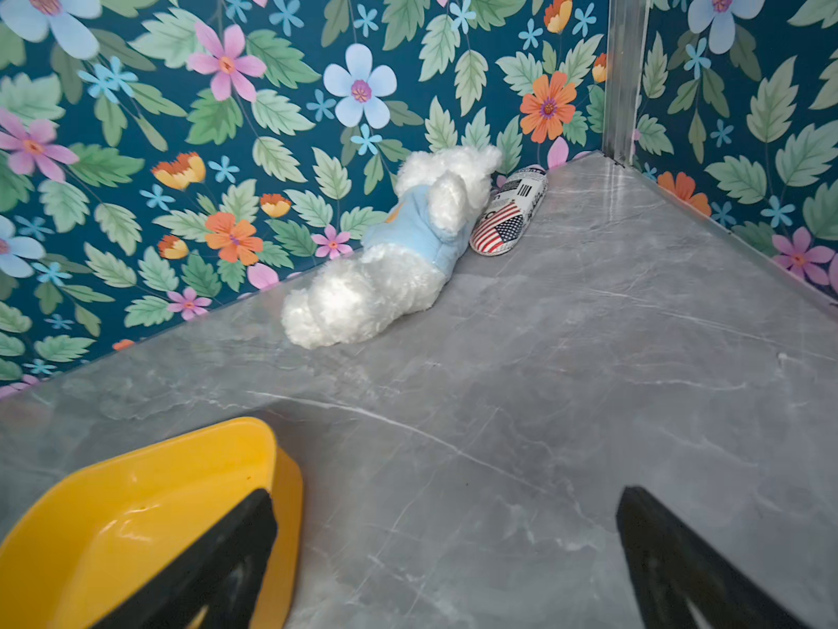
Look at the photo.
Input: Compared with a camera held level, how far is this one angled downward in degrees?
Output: 44 deg.
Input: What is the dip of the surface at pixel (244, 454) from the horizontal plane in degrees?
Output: 71 deg.
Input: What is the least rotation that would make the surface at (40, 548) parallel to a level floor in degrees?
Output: 85 deg.
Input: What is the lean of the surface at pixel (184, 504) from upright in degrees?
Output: 89 deg.
